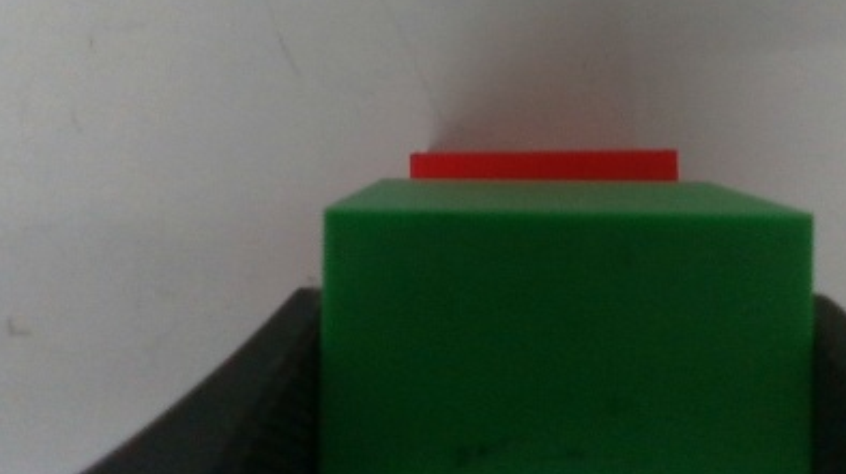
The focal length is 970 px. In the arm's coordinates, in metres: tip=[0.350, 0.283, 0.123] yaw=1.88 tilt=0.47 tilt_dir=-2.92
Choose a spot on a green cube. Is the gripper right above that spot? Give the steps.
Green cube: pixel (567, 320)
Going straight down, the gripper lands at: (544, 384)
Gap right in the picture: about 0.001 m
Gap up in the picture: about 0.009 m
Picture right, in the arm's axes = (cos(yaw), sin(yaw)) = (cos(1.88), sin(1.88)) = (-0.304, 0.953)
Picture up, in the arm's axes = (-sin(yaw), cos(yaw)) = (-0.953, -0.304)
Move = gap right * picture right + gap up * picture up = 0.001 * (-0.304, 0.953) + 0.009 * (-0.953, -0.304) = (-0.009, -0.002) m
Target = tip + move = (0.350, 0.283) + (-0.009, -0.002) = (0.341, 0.281) m
Length of the move = sqrt((-0.009)^2 + (-0.002)^2) = 0.009 m
Lined up (within 0.02 m)? 0.009 < 0.02, so yes
